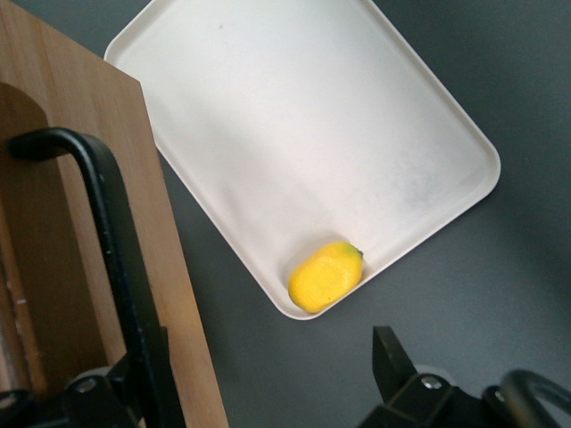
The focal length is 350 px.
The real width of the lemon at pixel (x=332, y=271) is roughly 4.8 cm.
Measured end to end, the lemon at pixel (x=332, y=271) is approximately 8.2 cm.
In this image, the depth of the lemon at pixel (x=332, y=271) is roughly 32.7 cm.
